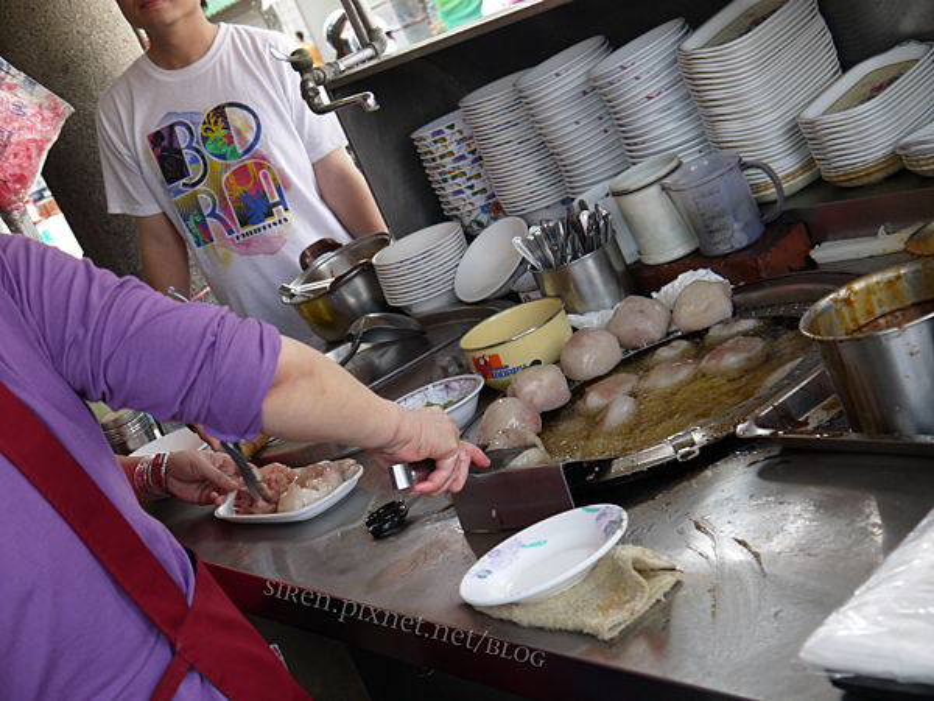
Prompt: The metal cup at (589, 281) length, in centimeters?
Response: 14.0 cm

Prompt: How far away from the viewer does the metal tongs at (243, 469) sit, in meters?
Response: 1.569 m

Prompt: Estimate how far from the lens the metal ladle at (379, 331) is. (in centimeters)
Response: 193.1 cm

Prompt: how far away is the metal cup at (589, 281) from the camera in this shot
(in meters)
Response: 1.696 m

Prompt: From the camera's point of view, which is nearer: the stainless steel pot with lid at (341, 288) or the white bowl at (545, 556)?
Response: The white bowl

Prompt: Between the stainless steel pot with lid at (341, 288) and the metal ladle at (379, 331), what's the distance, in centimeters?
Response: 20.3 cm

